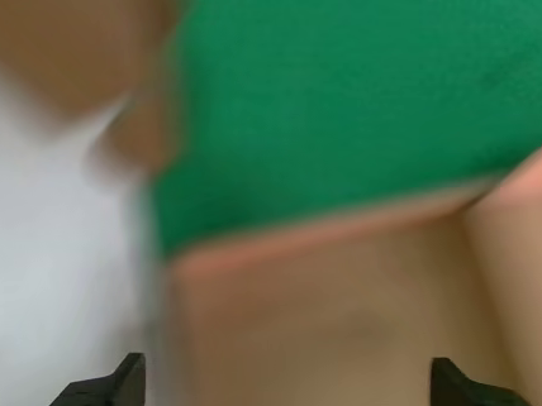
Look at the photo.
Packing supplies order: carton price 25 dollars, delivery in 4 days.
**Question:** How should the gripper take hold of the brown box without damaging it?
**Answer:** Pinch one of its upright walls gently so that it doesn't bend or crush.

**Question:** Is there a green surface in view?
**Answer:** Yes, a green surface fills much of the upper part of the photo.

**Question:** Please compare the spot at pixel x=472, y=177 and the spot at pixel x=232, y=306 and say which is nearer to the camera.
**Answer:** spot at pixel x=232, y=306

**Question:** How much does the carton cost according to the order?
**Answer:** 25 dollars

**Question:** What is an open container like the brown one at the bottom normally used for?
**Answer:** Holding or storing things

